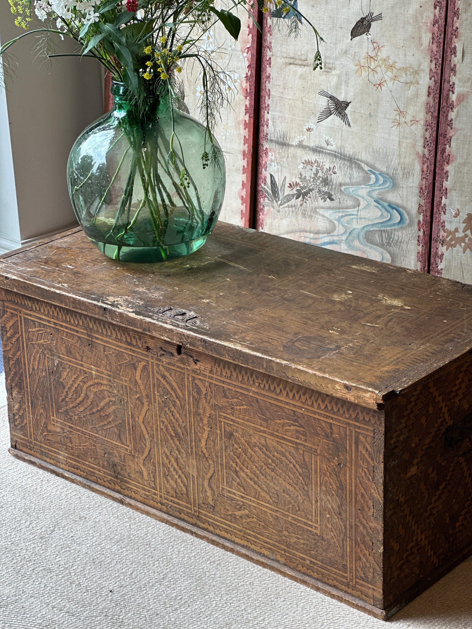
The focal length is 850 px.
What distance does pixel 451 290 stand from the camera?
1.76 meters

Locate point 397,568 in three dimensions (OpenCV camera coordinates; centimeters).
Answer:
(29, 45, 152)

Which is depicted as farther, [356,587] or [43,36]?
[43,36]

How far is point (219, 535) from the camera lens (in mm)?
1736

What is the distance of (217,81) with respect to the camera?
7.33 feet

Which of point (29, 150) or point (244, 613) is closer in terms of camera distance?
point (244, 613)

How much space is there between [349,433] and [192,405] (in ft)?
1.15

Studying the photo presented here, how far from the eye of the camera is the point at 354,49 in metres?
2.57

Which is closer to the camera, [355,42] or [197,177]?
[197,177]

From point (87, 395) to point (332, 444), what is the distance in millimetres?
601

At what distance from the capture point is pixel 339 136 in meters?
2.68

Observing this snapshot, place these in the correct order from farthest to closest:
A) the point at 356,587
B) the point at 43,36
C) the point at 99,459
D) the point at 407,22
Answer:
the point at 43,36 > the point at 407,22 > the point at 99,459 > the point at 356,587

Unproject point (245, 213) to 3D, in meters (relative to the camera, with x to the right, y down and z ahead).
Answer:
(0.03, -0.35, 2.97)

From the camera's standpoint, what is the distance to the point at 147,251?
6.16ft

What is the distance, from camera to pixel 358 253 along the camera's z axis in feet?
9.16

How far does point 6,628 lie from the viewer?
1.53 m

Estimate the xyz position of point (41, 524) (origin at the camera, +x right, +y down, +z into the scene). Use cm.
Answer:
(-41, 45, 182)

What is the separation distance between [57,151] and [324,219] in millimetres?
1066

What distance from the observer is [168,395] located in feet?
5.55

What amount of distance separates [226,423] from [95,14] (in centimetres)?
81

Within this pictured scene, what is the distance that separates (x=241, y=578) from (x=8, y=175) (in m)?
1.90

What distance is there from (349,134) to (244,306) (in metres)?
1.16

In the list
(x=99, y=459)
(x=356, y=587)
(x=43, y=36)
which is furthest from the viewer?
(x=43, y=36)
